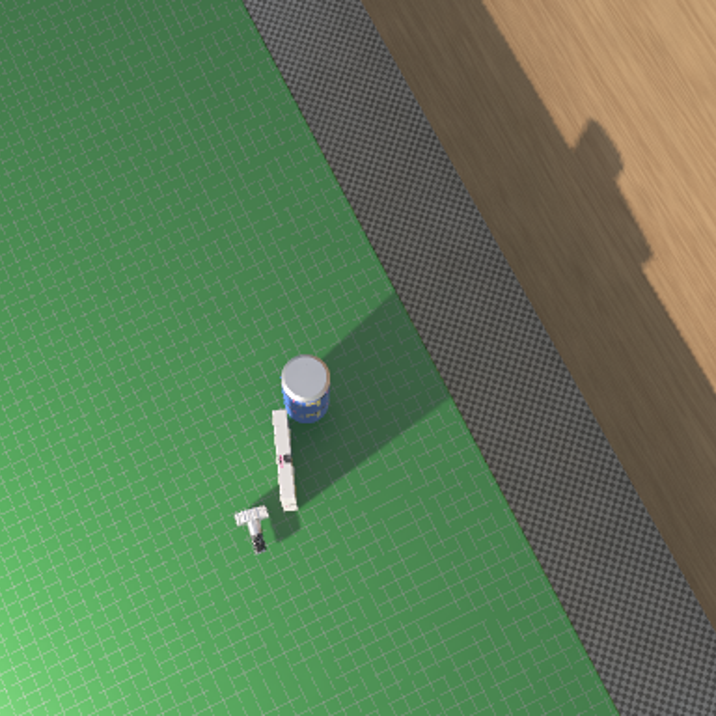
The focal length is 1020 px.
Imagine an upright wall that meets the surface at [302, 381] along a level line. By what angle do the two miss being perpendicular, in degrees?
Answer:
0 deg
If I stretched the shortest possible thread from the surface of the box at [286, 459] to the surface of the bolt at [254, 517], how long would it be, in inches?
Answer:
0.7 inches
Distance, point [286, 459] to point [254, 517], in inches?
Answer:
4.2 inches
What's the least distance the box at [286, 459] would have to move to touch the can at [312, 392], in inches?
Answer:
0.5 inches
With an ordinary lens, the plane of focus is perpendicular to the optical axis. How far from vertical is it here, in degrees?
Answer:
76 deg
